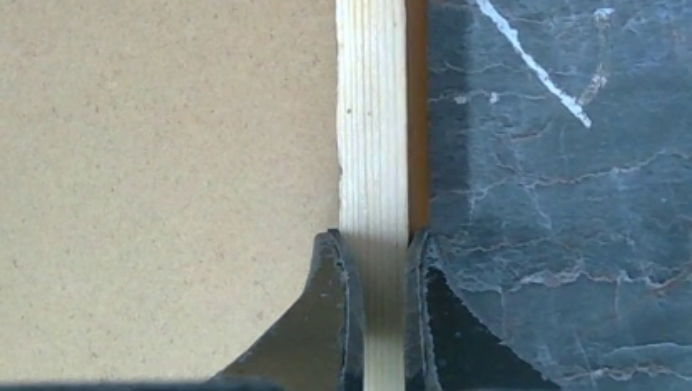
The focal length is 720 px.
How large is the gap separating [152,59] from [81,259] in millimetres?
51

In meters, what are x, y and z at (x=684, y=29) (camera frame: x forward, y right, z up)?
(0.143, 0.070, 0.034)

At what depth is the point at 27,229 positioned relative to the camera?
181mm

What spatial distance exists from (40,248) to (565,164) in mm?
125

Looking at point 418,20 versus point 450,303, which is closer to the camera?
point 450,303

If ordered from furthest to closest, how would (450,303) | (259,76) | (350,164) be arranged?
1. (259,76)
2. (350,164)
3. (450,303)

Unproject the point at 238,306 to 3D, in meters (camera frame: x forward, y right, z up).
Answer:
(0.168, -0.024, -0.025)

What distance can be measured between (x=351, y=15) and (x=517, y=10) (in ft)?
0.125

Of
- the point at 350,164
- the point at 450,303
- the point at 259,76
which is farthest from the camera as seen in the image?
the point at 259,76

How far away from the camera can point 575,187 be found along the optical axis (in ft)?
0.495

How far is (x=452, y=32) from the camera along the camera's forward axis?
158mm

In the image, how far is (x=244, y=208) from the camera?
0.546 ft

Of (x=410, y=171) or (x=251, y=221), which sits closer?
(x=410, y=171)

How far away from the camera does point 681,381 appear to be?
14.6cm

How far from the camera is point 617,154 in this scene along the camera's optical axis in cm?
14.8

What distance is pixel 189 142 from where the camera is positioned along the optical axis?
169 mm

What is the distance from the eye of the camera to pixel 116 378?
0.177 meters

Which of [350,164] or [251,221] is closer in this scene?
[350,164]

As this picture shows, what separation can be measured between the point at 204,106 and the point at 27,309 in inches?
2.68

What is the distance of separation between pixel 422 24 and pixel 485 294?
0.199 ft

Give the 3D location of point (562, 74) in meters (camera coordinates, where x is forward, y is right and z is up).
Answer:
(0.151, 0.046, 0.026)

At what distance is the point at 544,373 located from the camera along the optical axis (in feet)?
0.507

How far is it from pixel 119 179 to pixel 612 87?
114 mm
